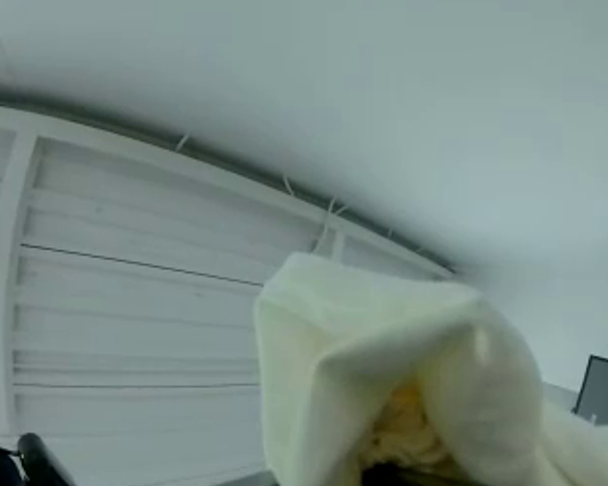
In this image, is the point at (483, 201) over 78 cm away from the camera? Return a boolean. true
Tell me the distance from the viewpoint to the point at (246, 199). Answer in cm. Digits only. 172.9
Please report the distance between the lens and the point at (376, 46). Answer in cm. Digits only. 69.7
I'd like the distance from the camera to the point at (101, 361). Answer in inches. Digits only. 49.9
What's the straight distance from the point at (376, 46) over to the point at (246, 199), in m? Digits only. 1.167
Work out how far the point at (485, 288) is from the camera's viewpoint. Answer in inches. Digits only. 96.0
